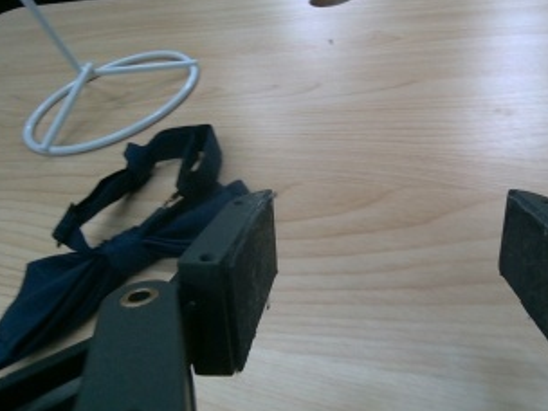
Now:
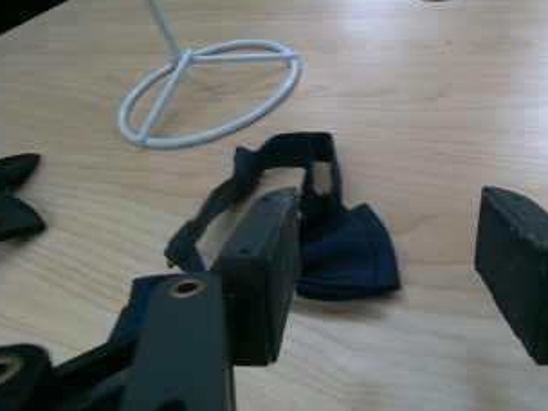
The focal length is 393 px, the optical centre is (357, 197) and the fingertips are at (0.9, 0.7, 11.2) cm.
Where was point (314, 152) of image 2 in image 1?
[199, 142]
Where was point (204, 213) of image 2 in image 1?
[90, 200]
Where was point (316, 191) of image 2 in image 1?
[193, 174]
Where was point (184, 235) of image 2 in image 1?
[69, 218]
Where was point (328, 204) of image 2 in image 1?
[203, 183]
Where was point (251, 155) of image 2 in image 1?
[140, 150]
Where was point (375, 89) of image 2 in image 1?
[263, 86]
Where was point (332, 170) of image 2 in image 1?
[208, 155]
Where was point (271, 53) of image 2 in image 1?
[172, 62]
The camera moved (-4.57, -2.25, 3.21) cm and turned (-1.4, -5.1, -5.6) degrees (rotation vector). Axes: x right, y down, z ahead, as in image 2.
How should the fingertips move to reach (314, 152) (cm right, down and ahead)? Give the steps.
Same point in image 1: (199, 142)
Lens distortion: small
Corrected for the turn = (199, 142) rotated by (1.4, 5.1, 5.6) degrees = (244, 121)
Shift in x = 244 - 314 = -70 px
Pixels from centre = 244 - 357 = -113 px
Depth = (focal length · move right - pixels from centre · move ahead) / shift = (393 · (-4.57) - (-113) · 3.21) / (-70) = (-1796.01 - (-362.73)) / (-70) = -1433.28 / (-70) = 20.5 cm
Right of the camera = (x - centre x) · depth / focal length = (314 - 357) · 20.5 / 393 = -2.2 cm
Down from the camera = (y - centre y) · depth / focal length = (152 - 197) · 20.5 / 393 = -2.3 cm
Offset = (right, down, depth) - fingertips = (-2.2, -2.3, 20.5) - (0.9, 0.7, 11.2) = (-3.1, -3.0, 9.3) cm
Is that point where the fingertips would close? no
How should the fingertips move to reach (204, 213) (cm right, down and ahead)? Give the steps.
Same point in image 1: (90, 200)
Lens distortion: small
Corrected for the turn = (90, 200) rotated by (1.4, 5.1, 5.6) degrees = (139, 167)
Shift in x = 139 - 204 = -65 px
Pixels from centre = 139 - 357 = -218 px
Depth = (focal length · move right - pixels from centre · move ahead) / shift = (393 · (-4.57) - (-218) · 3.21) / (-65) = (-1796.01 - (-699.78)) / (-65) = -1096.23 / (-65) = 16.9 cm
Right of the camera = (x - centre x) · depth / focal length = (204 - 357) · 16.9 / 393 = -6.6 cm
Down from the camera = (y - centre y) · depth / focal length = (213 - 197) · 16.9 / 393 = 0.7 cm
Offset = (right, down, depth) - fingertips = (-6.6, 0.7, 16.9) - (0.9, 0.7, 11.2) = (-7.5, 0.0, 5.7) cm
Is that point where the fingertips would close? no
